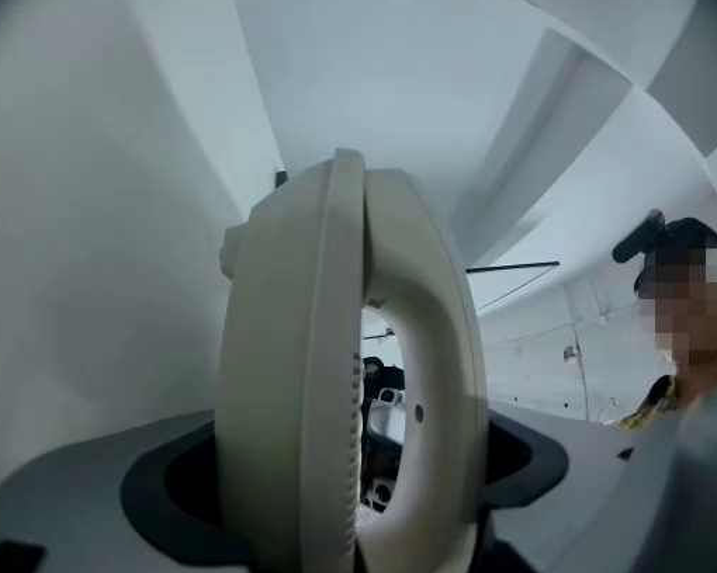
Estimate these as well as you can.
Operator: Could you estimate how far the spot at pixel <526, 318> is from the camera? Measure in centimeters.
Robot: about 233.3 cm
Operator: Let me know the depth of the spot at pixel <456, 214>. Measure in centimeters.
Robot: about 84.0 cm
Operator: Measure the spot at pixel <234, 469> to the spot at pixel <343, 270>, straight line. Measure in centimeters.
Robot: about 7.6 cm
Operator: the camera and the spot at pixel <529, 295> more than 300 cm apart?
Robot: no
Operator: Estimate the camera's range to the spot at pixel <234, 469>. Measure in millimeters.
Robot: about 48 mm
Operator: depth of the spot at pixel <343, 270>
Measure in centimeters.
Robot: about 6.9 cm
